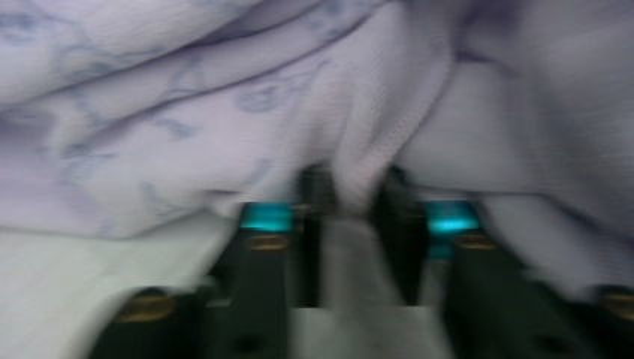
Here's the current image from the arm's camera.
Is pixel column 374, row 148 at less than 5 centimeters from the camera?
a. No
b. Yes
a
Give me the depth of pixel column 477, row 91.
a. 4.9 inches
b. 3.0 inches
a
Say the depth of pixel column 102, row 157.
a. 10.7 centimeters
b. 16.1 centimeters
a
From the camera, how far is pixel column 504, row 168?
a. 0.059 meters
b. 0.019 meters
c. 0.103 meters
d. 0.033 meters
c
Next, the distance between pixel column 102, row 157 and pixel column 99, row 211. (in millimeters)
18 millimeters
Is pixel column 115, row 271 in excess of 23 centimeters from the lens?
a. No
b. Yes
a
